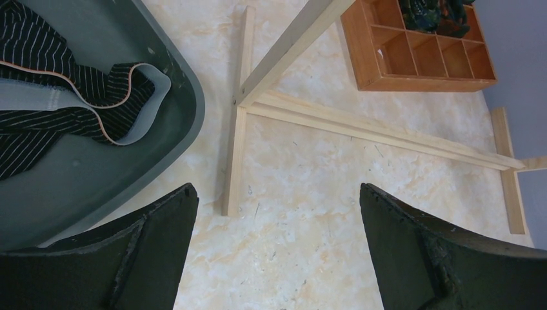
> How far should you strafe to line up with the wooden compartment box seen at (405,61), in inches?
About 8.4 in to the right.
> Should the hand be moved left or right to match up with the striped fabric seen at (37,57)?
Hmm, left.
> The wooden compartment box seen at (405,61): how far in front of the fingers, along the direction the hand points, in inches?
13.5 in more.
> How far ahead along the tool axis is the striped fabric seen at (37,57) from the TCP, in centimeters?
About 11.5 cm, forward only.
